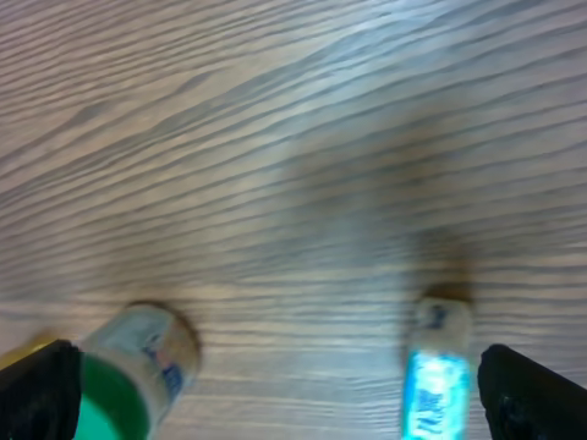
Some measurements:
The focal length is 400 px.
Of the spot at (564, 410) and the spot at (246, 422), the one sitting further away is the spot at (246, 422).
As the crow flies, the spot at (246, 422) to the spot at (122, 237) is 15 cm.
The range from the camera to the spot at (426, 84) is 19 cm.
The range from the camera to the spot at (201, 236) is 24 cm.
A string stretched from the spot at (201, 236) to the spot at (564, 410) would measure 20 cm.
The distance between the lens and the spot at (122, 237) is 25 cm.
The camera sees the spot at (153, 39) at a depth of 21 cm.
